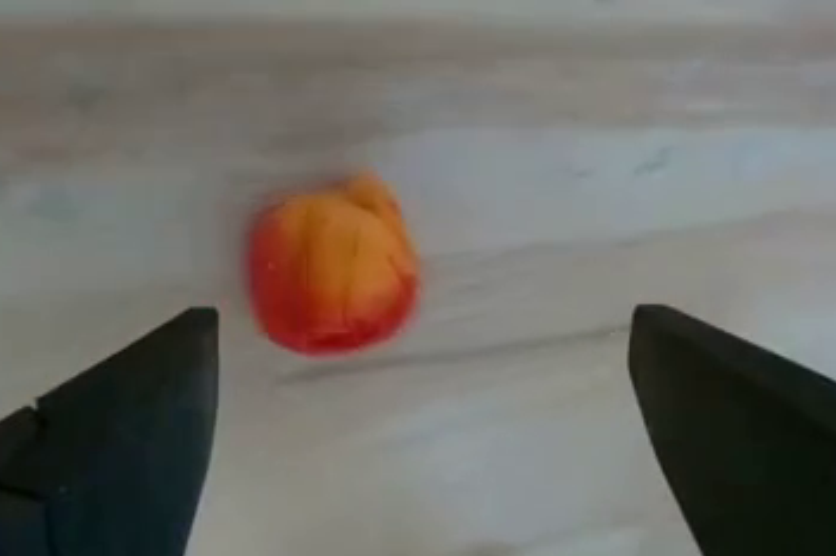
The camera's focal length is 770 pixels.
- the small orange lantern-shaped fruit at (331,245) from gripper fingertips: 2.0 centimeters
